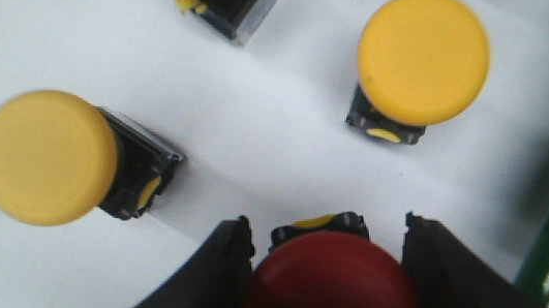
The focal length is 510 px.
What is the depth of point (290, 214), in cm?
21.9
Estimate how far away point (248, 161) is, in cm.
22.0
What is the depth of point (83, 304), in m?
0.215
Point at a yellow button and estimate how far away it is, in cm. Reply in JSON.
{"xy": [422, 53], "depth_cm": 14.7}
